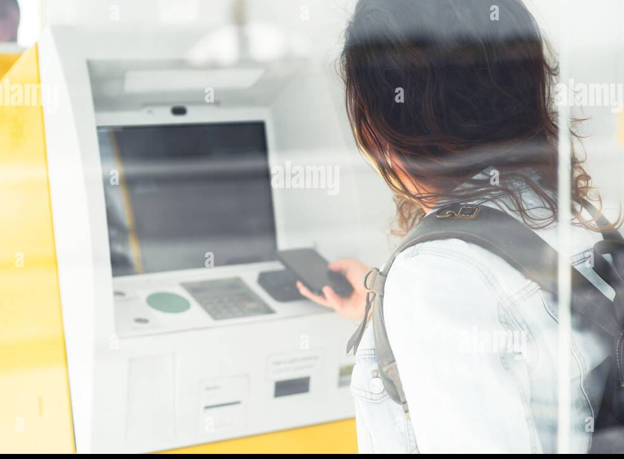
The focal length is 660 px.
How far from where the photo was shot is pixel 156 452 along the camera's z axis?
156 cm

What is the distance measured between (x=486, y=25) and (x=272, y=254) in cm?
83

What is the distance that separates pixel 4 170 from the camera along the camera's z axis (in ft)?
5.67

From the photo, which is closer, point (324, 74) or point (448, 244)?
point (448, 244)

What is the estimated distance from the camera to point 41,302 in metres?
1.62

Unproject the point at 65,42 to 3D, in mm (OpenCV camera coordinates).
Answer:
(-563, -428, 1500)

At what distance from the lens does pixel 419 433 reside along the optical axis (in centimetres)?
127

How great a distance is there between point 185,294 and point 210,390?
248mm

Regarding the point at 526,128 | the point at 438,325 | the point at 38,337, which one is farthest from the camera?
the point at 38,337

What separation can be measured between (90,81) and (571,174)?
1.16m

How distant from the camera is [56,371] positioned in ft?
5.26

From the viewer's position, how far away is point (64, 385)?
5.16 feet

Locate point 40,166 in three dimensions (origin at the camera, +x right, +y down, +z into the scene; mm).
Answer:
(-649, -150, 1580)

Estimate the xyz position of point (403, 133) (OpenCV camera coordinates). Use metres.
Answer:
(0.18, -0.19, 1.31)

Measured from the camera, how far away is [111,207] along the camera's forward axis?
1.67 meters

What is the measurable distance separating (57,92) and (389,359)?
94cm

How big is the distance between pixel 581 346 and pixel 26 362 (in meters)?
1.33

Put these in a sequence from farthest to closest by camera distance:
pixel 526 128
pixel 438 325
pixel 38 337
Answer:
pixel 38 337 → pixel 526 128 → pixel 438 325

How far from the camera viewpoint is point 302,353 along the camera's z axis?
163 cm

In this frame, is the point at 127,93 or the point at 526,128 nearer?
the point at 526,128

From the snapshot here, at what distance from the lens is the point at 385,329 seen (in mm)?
1288
